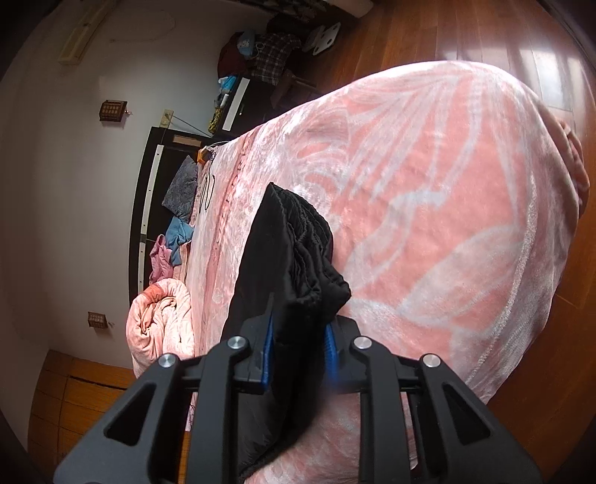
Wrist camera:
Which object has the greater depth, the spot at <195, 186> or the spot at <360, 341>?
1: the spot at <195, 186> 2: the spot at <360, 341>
1
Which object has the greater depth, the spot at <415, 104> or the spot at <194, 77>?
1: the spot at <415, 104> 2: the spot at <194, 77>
2
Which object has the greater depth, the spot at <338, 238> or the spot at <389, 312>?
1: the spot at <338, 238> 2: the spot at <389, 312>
1
